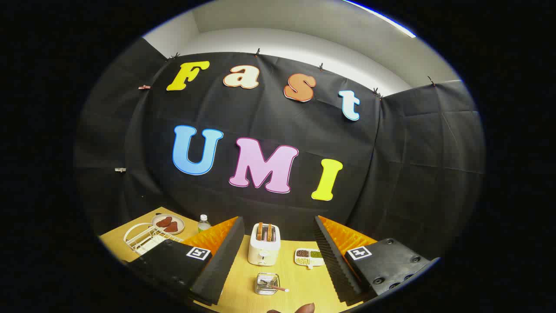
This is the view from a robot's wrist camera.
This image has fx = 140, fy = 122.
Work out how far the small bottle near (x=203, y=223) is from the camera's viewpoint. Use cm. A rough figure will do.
Depth: 48 centimeters.
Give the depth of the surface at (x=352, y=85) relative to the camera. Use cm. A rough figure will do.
Roughly 86 centimeters from the viewpoint.
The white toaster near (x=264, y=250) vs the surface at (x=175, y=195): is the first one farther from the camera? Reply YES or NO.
NO
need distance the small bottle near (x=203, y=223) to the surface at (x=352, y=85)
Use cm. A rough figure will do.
Around 137 centimeters, point to point.
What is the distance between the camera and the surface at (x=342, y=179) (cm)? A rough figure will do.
86 centimeters, roughly.
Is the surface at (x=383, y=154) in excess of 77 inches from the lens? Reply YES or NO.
NO
